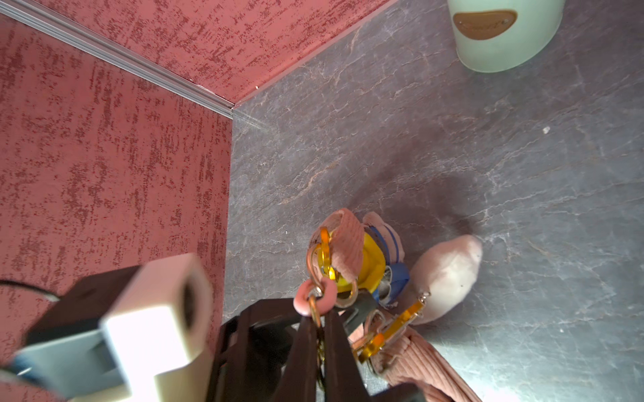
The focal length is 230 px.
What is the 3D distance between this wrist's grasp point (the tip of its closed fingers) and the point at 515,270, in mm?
280

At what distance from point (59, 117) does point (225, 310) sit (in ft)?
1.705

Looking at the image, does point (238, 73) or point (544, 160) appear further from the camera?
point (238, 73)

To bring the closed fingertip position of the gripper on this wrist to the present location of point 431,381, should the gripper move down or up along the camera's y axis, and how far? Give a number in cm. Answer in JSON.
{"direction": "down", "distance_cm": 8.0}

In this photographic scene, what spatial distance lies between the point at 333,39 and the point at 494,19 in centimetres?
33.3

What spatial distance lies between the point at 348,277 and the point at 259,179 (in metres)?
0.477

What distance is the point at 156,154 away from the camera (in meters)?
0.572

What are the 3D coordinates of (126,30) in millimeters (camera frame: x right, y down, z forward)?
(-410, -331, 482)

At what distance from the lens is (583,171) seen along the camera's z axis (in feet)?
0.776

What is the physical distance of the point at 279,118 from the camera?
55.7 centimetres

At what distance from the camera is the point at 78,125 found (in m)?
0.467

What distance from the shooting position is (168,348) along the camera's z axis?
0.079m

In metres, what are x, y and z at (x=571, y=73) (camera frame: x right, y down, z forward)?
(0.283, -0.128, 0.252)

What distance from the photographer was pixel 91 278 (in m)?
0.087

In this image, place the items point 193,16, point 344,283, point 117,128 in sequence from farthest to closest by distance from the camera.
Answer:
point 117,128 → point 193,16 → point 344,283

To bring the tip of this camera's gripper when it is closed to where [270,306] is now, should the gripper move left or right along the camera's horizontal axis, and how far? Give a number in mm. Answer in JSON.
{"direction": "left", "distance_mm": 33}

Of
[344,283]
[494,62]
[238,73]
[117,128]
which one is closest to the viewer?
[344,283]

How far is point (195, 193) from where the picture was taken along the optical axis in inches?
25.24

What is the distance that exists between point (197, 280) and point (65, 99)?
614mm

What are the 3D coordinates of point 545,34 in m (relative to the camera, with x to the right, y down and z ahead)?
(0.256, -0.170, 0.253)

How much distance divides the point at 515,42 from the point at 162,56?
68.8 cm

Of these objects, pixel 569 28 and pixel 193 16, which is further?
pixel 193 16

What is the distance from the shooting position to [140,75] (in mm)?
562

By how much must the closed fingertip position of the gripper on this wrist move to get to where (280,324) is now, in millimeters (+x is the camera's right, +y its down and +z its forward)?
(-25, 26, 50)

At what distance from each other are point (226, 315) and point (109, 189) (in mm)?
382

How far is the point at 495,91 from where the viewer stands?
0.293 meters

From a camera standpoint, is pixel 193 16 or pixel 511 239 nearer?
pixel 511 239
